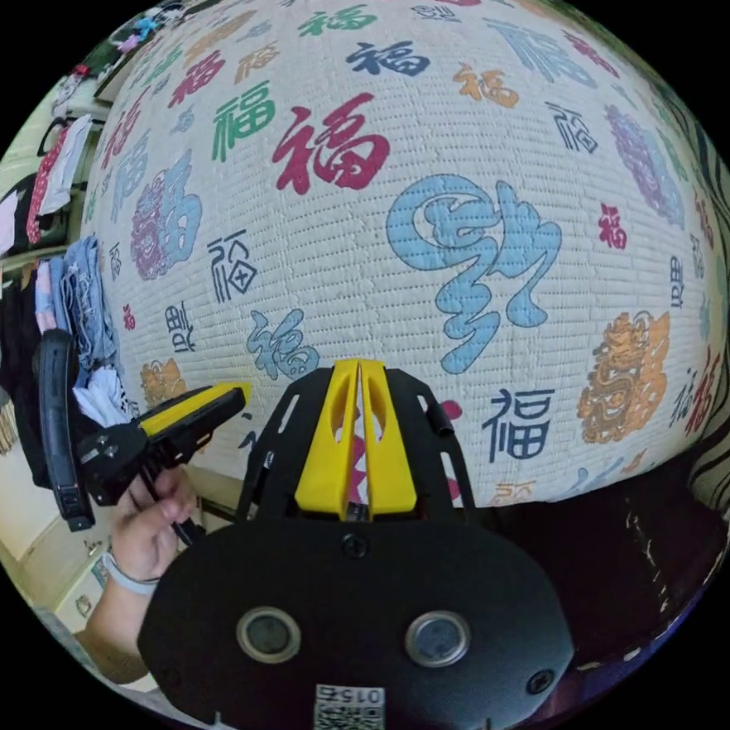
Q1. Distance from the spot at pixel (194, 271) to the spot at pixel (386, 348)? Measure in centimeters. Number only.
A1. 23.0

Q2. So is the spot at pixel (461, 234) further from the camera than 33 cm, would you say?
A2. Nope

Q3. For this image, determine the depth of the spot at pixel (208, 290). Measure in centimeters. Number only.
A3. 21.3

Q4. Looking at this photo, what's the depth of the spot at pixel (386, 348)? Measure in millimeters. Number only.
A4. 200

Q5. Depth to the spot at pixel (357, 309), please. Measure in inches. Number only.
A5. 7.6

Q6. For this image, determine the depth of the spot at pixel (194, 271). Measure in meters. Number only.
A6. 0.208

